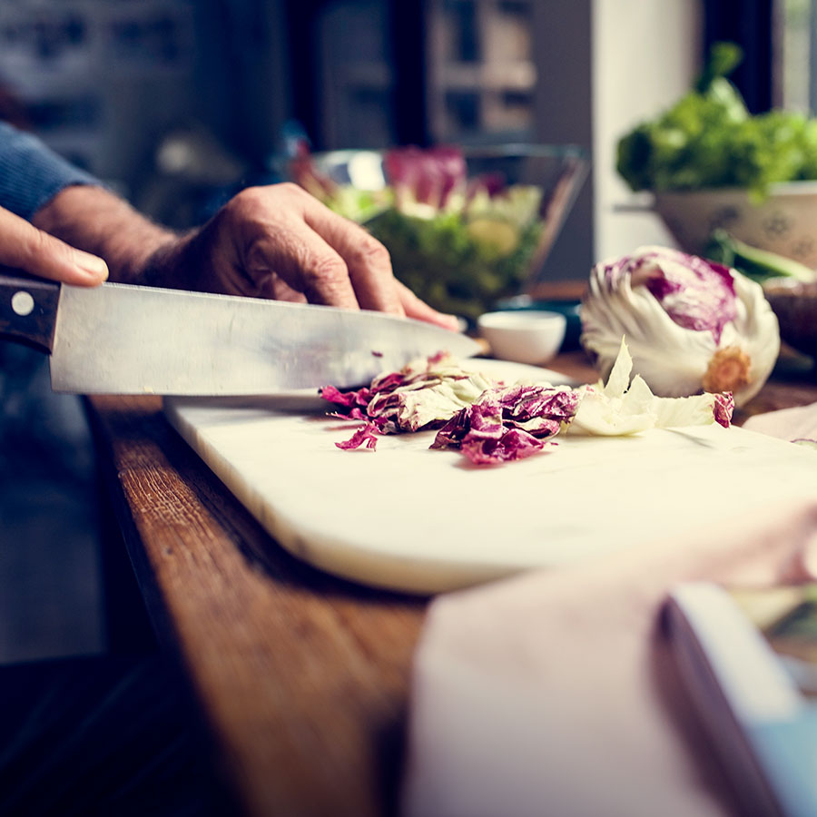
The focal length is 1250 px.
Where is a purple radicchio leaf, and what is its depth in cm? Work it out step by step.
Pixel: (507, 423)
Edges: (431, 447), (578, 401)
Apparent size = sqrt((578 - 431)^2 + (447 - 401)^2) = 154 px
True size ≈ 7.4 cm
Distance = focal length * true size / apparent size = 1250 * 7.4 / 154 = 60.1 cm
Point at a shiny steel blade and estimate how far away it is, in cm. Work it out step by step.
Pixel: (225, 342)
Edges: (54, 342), (476, 346)
Apparent size = sqrt((476 - 54)^2 + (346 - 342)^2) = 422 px
True size ≈ 22.3 cm
Distance = focal length * true size / apparent size = 1250 * 22.3 / 422 = 66.1 cm
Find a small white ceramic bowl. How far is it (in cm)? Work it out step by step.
Pixel: (523, 334)
Edges: (479, 331), (564, 337)
Apparent size = sqrt((564 - 479)^2 + (337 - 331)^2) = 85 px
True size ≈ 5.5 cm
Distance = focal length * true size / apparent size = 1250 * 5.5 / 85 = 80.9 cm
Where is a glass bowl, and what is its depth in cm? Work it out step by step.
Pixel: (455, 212)
Edges: (286, 174), (561, 226)
Apparent size = sqrt((561 - 286)^2 + (226 - 174)^2) = 280 px
True size ≈ 21.7 cm
Distance = focal length * true size / apparent size = 1250 * 21.7 / 280 = 96.9 cm
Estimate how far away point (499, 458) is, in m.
0.58
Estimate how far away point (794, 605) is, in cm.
44.6
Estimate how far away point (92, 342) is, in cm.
64.0
